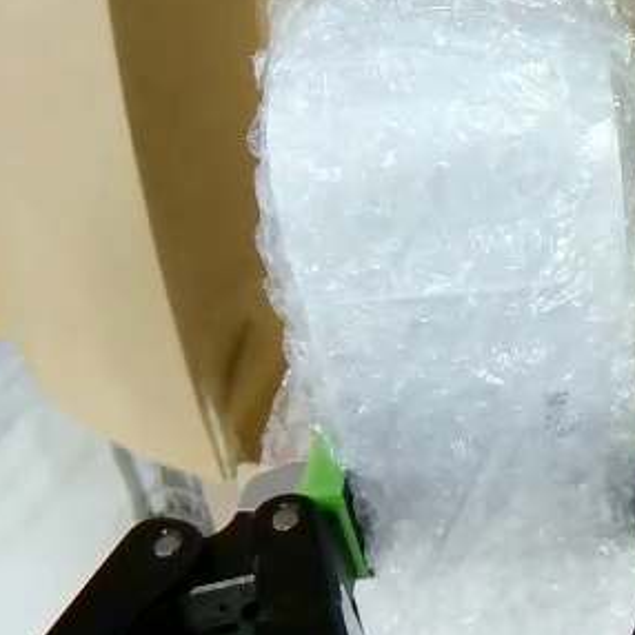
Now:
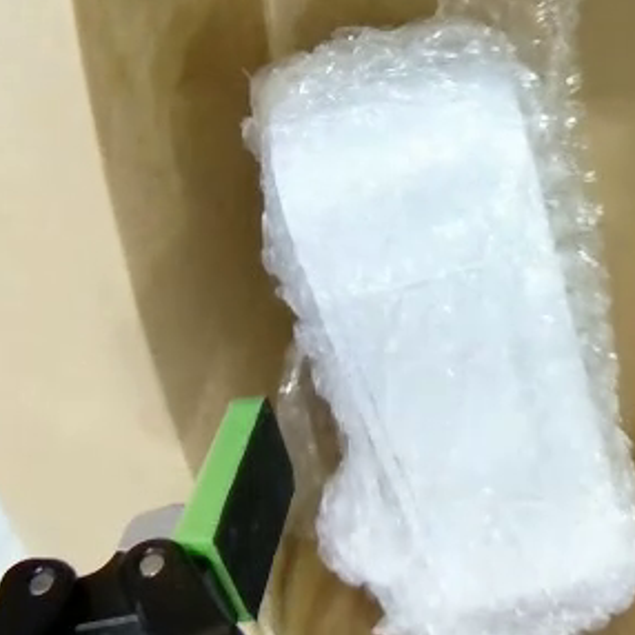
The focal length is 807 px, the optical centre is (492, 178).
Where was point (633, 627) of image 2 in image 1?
hidden
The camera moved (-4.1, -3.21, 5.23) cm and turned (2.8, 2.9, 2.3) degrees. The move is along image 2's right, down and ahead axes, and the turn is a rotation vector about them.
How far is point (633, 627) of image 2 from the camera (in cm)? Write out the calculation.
In image 1: hidden, so can't triangulate
Depth ~ 21.2 cm
